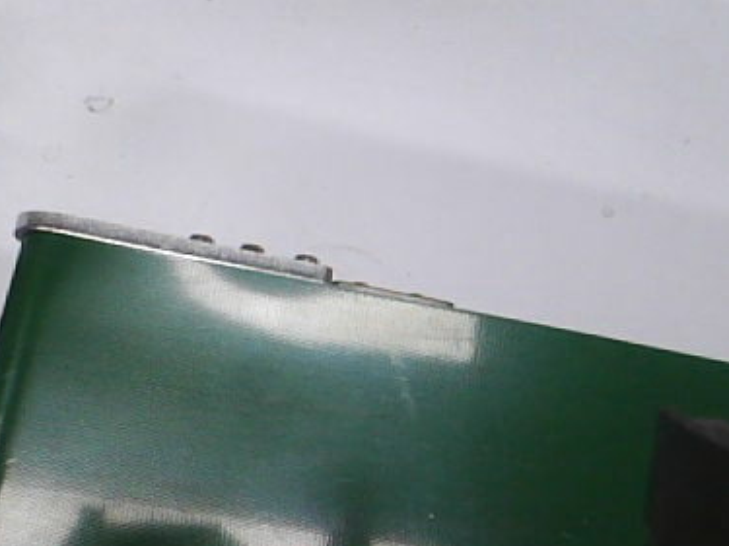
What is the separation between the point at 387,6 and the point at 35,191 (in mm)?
142

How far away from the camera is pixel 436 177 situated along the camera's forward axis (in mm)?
333

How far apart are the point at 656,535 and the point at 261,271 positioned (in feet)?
0.489

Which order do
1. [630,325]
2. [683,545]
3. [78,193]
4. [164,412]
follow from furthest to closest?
[630,325] > [78,193] > [164,412] > [683,545]

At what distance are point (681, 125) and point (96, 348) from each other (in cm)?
23.3

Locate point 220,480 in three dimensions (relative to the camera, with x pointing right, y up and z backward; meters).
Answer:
(-0.034, -0.049, -0.226)

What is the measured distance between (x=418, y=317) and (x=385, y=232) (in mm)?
83

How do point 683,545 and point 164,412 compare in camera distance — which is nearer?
point 683,545

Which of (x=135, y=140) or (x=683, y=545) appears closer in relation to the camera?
(x=683, y=545)

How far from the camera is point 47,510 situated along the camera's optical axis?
21.7 cm

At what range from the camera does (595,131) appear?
1.145ft

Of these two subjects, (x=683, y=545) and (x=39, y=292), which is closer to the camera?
(x=683, y=545)

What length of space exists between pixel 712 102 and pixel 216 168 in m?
0.185

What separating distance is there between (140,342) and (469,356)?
3.25 inches

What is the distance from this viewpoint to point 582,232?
337 mm

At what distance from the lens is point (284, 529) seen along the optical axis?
22.5 centimetres

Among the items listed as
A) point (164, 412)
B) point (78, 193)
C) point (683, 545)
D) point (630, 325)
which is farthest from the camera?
point (630, 325)

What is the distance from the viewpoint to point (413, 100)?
1.116ft

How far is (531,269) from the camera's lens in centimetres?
32.9

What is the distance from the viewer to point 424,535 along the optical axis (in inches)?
9.07

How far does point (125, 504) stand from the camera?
0.220 m

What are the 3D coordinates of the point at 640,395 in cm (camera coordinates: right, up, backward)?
(7.0, -3.1, -24.9)

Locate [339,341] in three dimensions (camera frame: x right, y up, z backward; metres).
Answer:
(-0.006, -0.017, -0.239)
